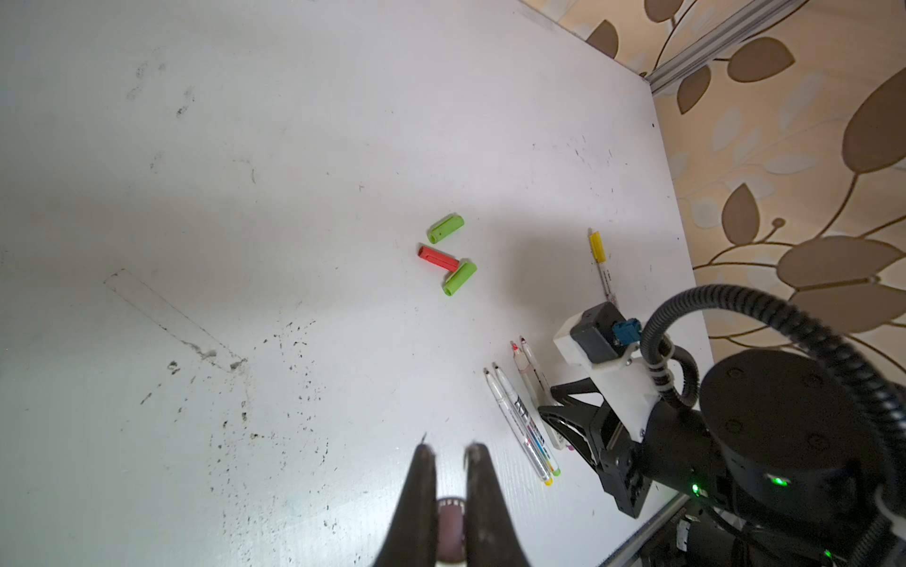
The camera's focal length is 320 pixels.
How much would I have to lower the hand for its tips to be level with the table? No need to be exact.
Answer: 6 inches
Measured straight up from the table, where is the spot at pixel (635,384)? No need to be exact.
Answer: 5 inches
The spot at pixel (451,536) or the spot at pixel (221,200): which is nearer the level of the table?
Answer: the spot at pixel (221,200)
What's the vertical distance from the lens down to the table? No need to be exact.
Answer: 10 inches
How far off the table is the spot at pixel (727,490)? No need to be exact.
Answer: 6 inches
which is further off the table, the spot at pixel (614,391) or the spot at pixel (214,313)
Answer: the spot at pixel (614,391)
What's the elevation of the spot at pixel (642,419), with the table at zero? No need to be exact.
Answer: 4 inches
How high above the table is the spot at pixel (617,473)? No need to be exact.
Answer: 4 inches
